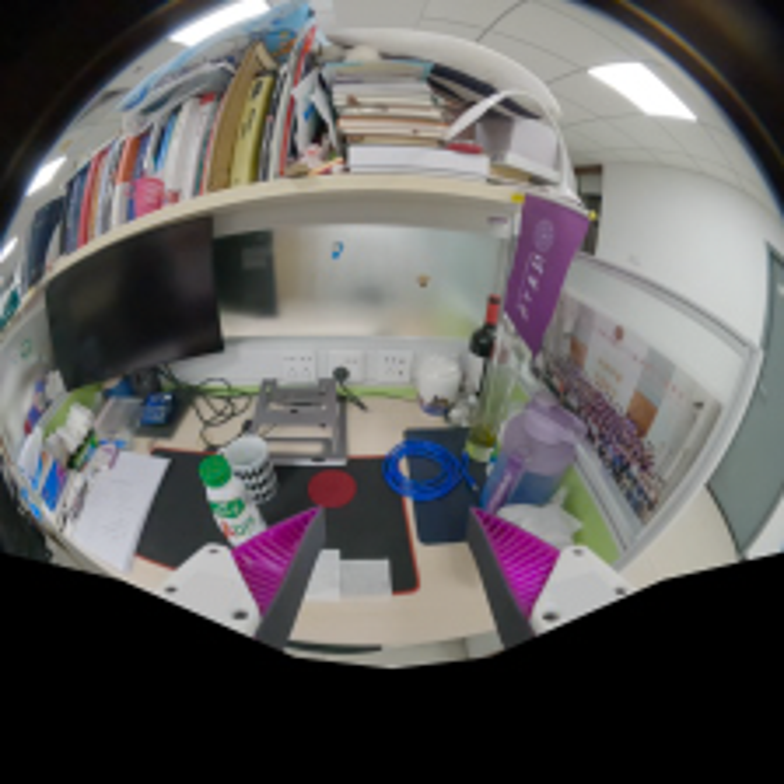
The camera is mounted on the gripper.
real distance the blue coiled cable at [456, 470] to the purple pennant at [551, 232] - 462 mm.
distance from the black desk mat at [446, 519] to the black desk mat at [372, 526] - 127 mm.
